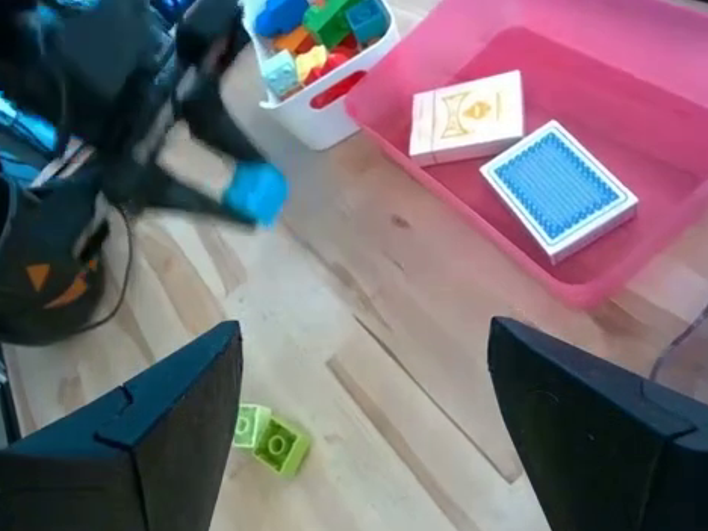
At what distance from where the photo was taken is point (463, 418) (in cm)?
34.0

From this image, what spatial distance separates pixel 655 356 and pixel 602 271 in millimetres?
62

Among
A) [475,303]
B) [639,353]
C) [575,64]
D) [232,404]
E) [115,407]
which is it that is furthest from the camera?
[575,64]

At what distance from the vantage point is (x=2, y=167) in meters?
1.575

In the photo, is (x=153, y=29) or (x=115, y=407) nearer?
(x=115, y=407)

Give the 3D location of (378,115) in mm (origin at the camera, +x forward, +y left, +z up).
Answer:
(445, -22, 135)

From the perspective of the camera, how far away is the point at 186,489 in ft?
0.242

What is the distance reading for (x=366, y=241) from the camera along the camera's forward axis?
43.1 centimetres

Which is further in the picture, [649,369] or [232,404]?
[649,369]

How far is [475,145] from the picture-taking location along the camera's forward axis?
400mm

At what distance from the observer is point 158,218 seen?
57.0cm

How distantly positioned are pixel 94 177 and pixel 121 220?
0.369 meters

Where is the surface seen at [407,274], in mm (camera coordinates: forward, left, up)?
(402, -43, -7)

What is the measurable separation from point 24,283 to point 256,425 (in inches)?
10.95

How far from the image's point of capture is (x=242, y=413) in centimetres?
39.4

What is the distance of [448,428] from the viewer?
34.2 cm

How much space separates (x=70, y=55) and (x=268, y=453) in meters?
0.298

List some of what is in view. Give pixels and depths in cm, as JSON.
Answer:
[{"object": "white tray", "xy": [324, 99], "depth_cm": 44.6}]
